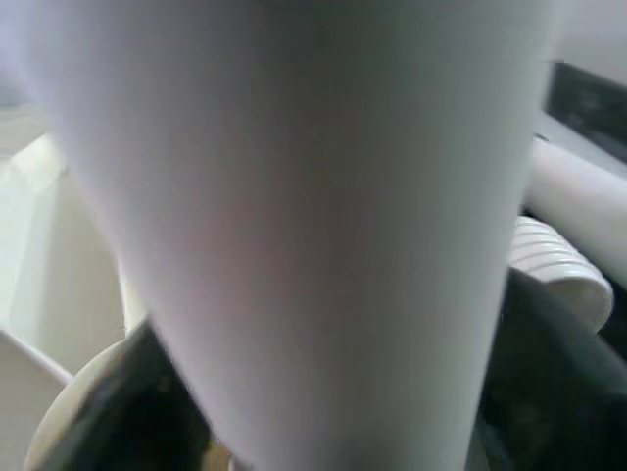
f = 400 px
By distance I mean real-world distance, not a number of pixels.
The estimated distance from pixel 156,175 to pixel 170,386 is 3.3 centimeters.
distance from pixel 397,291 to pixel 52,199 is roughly 30.4 centimeters
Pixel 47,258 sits 22.9 centimeters from the camera.
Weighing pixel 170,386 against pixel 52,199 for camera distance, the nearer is pixel 170,386.
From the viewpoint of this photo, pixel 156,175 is 5.2 centimeters away.
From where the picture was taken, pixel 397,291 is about 5.2 centimeters away.
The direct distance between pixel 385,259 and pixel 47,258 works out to 24.2 centimeters.
